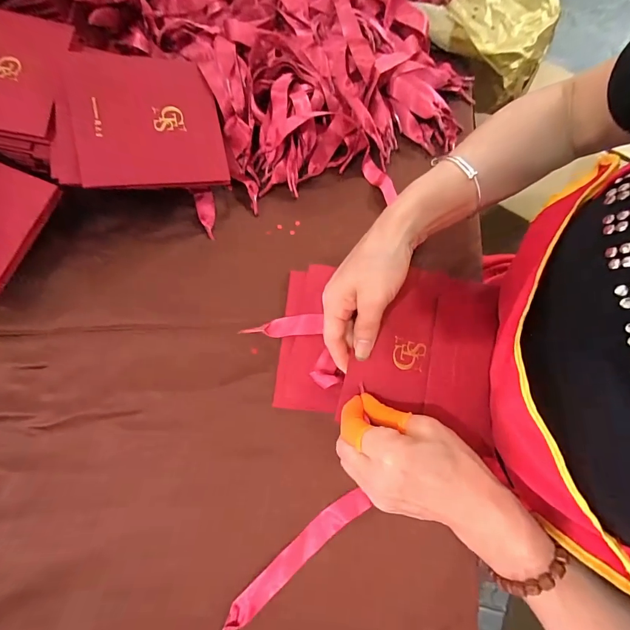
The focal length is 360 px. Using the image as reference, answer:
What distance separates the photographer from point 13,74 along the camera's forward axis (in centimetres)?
36.1

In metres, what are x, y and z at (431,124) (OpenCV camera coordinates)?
(0.137, -0.223, 0.420)

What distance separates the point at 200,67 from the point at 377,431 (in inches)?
16.33

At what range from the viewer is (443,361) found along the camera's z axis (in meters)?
0.316

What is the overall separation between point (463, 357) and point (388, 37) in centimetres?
39.3

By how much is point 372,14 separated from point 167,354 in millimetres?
465

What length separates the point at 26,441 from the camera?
332 mm

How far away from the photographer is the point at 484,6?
0.473 meters

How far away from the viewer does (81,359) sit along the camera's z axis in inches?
13.95

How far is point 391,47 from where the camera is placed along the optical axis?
42.8 centimetres

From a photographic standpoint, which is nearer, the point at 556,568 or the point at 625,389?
the point at 625,389

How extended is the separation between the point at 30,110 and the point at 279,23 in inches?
11.18

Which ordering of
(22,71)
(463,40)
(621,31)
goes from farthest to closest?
(621,31), (463,40), (22,71)

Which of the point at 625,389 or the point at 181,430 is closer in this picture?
the point at 625,389

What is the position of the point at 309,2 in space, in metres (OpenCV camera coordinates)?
(-0.007, -0.360, 0.412)

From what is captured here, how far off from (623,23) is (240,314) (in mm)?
1675

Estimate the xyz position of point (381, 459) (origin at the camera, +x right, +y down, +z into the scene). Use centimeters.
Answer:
(4.3, 9.3, 22.9)

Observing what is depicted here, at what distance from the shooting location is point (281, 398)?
34.2 cm

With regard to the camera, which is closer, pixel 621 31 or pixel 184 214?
pixel 184 214

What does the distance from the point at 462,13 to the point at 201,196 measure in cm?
42.0

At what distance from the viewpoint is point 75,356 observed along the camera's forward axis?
35.5cm

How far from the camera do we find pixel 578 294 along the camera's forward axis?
0.589 feet

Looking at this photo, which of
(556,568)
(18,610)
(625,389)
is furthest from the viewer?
(18,610)
